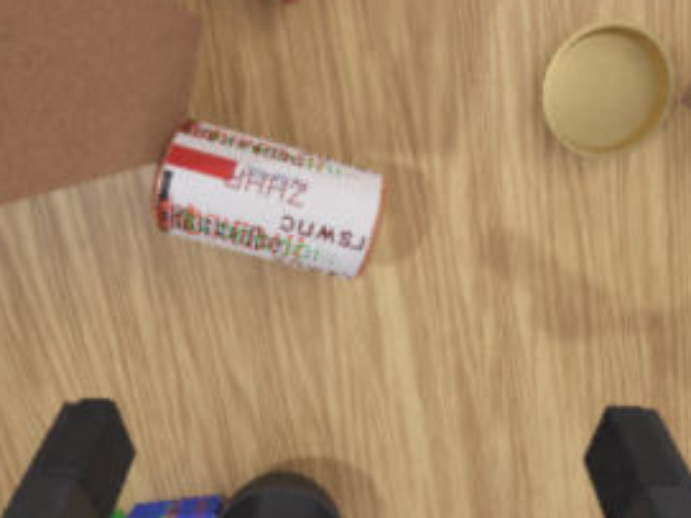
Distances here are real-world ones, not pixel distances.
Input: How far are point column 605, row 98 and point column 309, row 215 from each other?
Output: 20.5 centimeters
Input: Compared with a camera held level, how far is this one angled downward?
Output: 74 deg
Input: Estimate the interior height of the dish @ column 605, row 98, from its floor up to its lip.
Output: 1.0 centimeters
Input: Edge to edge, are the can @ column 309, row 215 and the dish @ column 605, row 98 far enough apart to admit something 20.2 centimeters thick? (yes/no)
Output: No
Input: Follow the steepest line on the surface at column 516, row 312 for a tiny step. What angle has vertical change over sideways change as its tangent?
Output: 0 deg
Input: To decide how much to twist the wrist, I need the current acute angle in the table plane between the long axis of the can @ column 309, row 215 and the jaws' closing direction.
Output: 16 deg
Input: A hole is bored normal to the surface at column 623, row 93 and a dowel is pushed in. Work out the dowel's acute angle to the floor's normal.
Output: 0 deg
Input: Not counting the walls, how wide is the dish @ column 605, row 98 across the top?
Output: 7.6 centimeters
